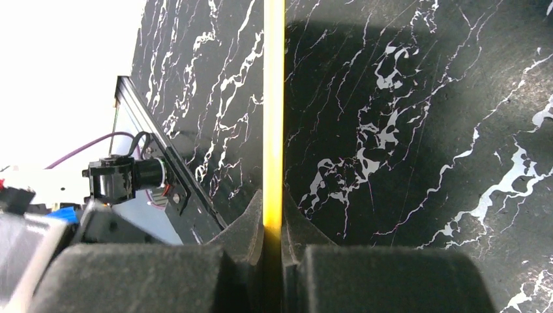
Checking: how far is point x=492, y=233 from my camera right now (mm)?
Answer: About 222 millimeters.
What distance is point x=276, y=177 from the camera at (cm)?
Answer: About 9.4 centimeters.
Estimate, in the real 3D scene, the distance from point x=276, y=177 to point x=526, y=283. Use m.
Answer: About 0.237 meters.
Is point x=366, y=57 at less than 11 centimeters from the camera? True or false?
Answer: False.
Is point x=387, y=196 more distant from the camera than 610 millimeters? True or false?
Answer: False.
